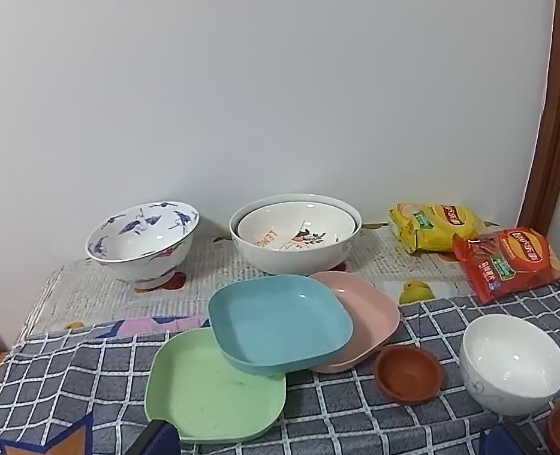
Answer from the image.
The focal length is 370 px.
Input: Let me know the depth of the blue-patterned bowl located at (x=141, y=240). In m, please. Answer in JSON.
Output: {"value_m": 0.603}
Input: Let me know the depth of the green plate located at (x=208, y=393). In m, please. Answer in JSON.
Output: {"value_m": 0.351}
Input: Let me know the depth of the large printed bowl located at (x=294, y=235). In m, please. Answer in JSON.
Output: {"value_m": 0.620}
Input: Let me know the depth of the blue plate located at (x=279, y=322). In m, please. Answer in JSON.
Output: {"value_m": 0.400}
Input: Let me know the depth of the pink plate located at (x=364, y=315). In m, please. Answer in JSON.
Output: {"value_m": 0.434}
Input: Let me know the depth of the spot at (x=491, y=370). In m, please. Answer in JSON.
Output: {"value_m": 0.329}
